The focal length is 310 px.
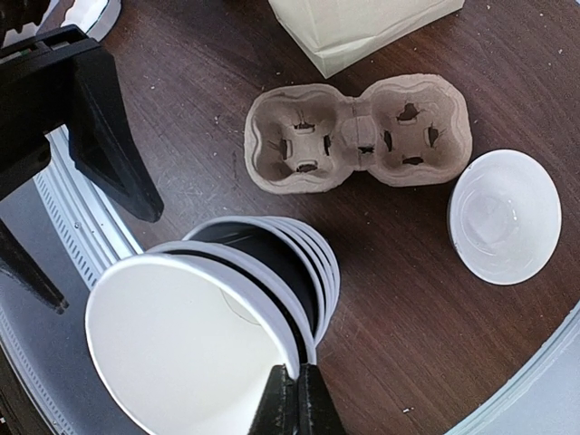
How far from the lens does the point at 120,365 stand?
0.345ft

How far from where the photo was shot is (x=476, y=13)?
28.2 cm

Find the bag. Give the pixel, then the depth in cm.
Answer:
(362, 23), 23.3 cm

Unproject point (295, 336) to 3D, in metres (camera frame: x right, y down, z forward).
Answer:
(0.000, 0.039, 0.094)

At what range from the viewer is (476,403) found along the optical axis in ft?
0.892

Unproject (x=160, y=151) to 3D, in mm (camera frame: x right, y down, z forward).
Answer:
(-171, -81, 362)

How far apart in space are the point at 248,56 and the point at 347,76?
0.124 metres

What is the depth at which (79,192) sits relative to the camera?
393 mm

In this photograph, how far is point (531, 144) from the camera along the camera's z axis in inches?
10.58

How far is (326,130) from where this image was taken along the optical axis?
31.7 centimetres

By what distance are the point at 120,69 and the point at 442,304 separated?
0.542 metres

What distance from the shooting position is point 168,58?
0.367 meters

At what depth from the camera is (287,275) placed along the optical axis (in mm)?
126

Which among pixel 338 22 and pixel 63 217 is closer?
pixel 338 22

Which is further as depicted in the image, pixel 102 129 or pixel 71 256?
pixel 71 256

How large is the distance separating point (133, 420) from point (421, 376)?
297 mm

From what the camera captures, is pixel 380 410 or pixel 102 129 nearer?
pixel 102 129

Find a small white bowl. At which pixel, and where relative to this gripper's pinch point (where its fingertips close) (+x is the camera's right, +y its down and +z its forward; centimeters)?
(503,217), offset (20.7, -5.2, 16.8)

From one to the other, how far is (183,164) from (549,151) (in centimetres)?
43.7
